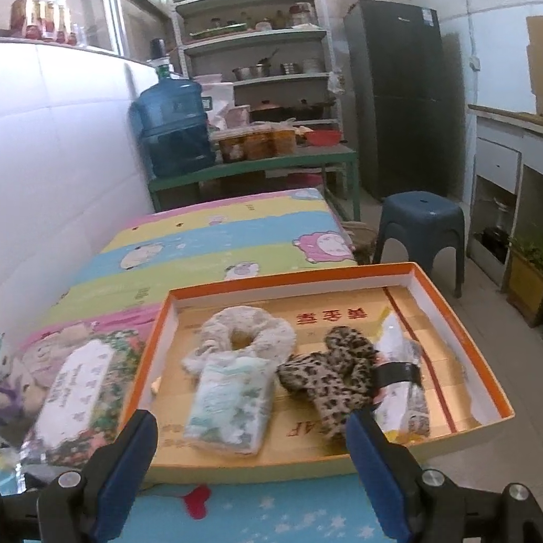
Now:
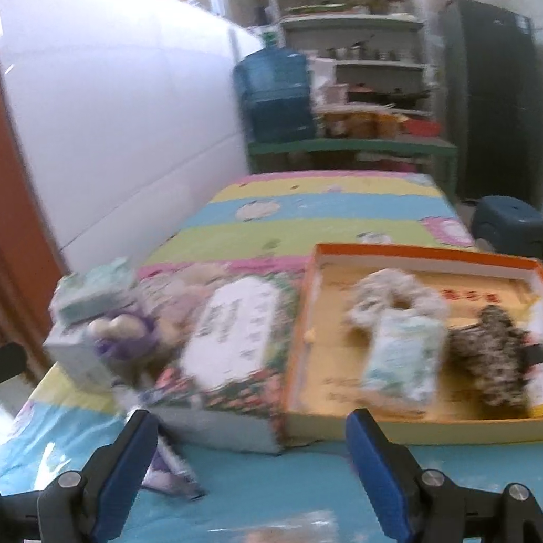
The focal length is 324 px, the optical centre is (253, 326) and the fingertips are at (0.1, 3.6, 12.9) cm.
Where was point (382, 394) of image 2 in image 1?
[203, 440]
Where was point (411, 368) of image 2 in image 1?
[230, 412]
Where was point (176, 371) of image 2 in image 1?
[33, 433]
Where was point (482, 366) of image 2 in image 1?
[313, 399]
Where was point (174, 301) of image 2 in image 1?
[49, 366]
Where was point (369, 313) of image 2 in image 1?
[200, 358]
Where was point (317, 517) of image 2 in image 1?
out of view
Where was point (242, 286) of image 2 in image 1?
[87, 350]
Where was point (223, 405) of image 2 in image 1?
[61, 461]
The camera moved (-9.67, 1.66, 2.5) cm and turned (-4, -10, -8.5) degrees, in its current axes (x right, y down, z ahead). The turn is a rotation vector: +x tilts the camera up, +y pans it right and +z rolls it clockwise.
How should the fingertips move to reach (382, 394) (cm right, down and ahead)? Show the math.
In image 1: (203, 440)
Lens distortion: too large to triangulate
Depth by eye: about 20.7 cm
Right of the camera: about 8.9 cm
Down from the camera: about 4.7 cm
From the fingertips = (right, down, depth) - fingertips = (8.9, 4.7, 20.7) - (0.1, 3.6, 12.9) = (8.8, 1.1, 7.8) cm
If I closed now, would that point be between the fingertips? no
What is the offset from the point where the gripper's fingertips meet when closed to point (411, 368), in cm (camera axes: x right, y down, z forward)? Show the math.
In image 1: (230, 412)
Lens distortion: too large to triangulate
Depth by eye: about 20.7 cm
Right of the camera: about 11.1 cm
Down from the camera: about 3.0 cm
From the fingertips = (right, down, depth) - fingertips = (11.1, 3.0, 20.7) - (0.1, 3.6, 12.9) = (11.0, -0.6, 7.8) cm
If I closed now, would that point be between the fingertips? no
